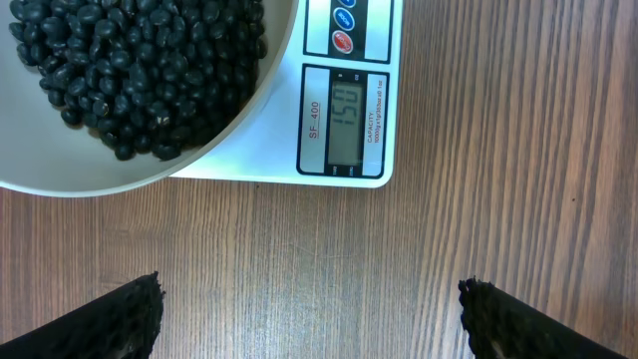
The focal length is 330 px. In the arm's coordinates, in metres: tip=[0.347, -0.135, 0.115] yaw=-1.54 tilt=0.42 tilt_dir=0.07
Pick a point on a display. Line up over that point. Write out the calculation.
Display: at (344, 144)
Going straight down, the gripper lands at: (321, 224)
Gap right in the picture ≈ 0.014 m
Gap up in the picture ≈ 0.053 m
Picture right, in the arm's axes = (cos(yaw), sin(yaw)) = (cos(-1.54), sin(-1.54)) = (0.031, -1.000)
Picture up, in the arm's axes = (-sin(yaw), cos(yaw)) = (1.000, 0.031)
Move = gap right * picture right + gap up * picture up = 0.014 * (0.031, -1.000) + 0.053 * (1.000, 0.031) = (0.053, -0.012) m
Target = tip + move = (0.347, -0.135) + (0.053, -0.012) = (0.400, -0.147) m
Length of the move = sqrt(0.053^2 + (-0.012)^2) = 0.054 m
Lined up to begin with (within 0.02 m)? 0.054 >= 0.02, so no
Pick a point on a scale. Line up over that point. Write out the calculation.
Scale: at (315, 140)
Going straight down, the gripper lands at: (321, 224)
Gap right in the picture ≈ -0.004 m
Gap up in the picture ≈ 0.055 m
Picture right, in the arm's axes = (cos(yaw), sin(yaw)) = (cos(-1.54), sin(-1.54)) = (0.031, -1.000)
Picture up, in the arm's axes = (-sin(yaw), cos(yaw)) = (1.000, 0.031)
Move = gap right * picture right + gap up * picture up = -0.004 * (0.031, -1.000) + 0.055 * (1.000, 0.031) = (0.055, 0.006) m
Target = tip + move = (0.347, -0.135) + (0.055, 0.006) = (0.402, -0.129) m
Length of the move = sqrt(0.055^2 + 0.006^2) = 0.055 m
Lined up to begin with (within 0.02 m)? 0.055 >= 0.02, so no
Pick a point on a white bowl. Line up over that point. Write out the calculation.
White bowl: at (58, 164)
Going straight down, the gripper lands at: (321, 224)
Gap right in the picture ≈ -0.119 m
Gap up in the picture ≈ 0.038 m
Picture right, in the arm's axes = (cos(yaw), sin(yaw)) = (cos(-1.54), sin(-1.54)) = (0.031, -1.000)
Picture up, in the arm's axes = (-sin(yaw), cos(yaw)) = (1.000, 0.031)
Move = gap right * picture right + gap up * picture up = -0.119 * (0.031, -1.000) + 0.038 * (1.000, 0.031) = (0.034, 0.120) m
Target = tip + move = (0.347, -0.135) + (0.034, 0.120) = (0.381, -0.015) m
Length of the move = sqrt(0.034^2 + 0.120^2) = 0.125 m
Lined up to begin with (within 0.02 m)? 0.125 >= 0.02, so no
